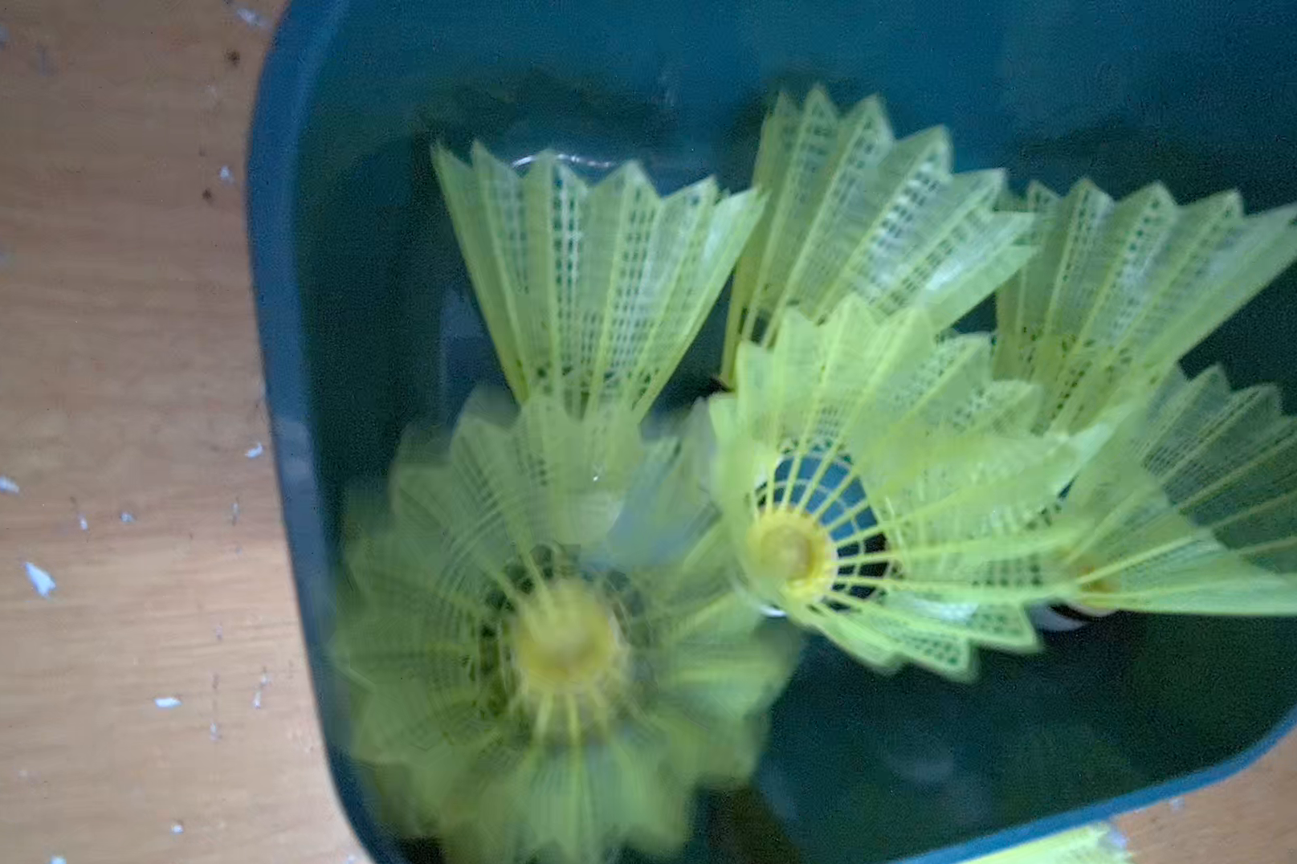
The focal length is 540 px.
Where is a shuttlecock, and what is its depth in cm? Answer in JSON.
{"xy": [856, 195], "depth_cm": 11.4}
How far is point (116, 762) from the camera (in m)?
0.14
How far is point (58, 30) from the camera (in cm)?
10.8
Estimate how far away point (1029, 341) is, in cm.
14.0
